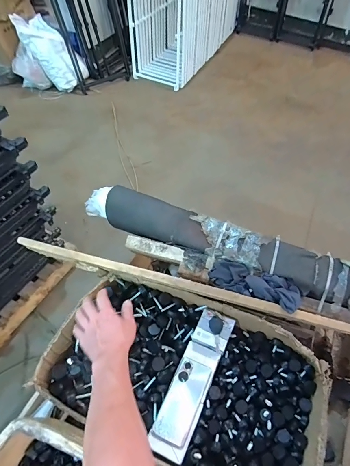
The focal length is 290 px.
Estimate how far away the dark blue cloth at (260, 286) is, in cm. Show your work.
Edges: (210, 269), (301, 302)
True span ~ 23.5 cm
Span in the image = sqrt((301 - 210)**2 + (302 - 269)**2) = 97 px
Distance = focal length * true span / span in the image = 290 * 23.5 / 97 = 70.3 cm
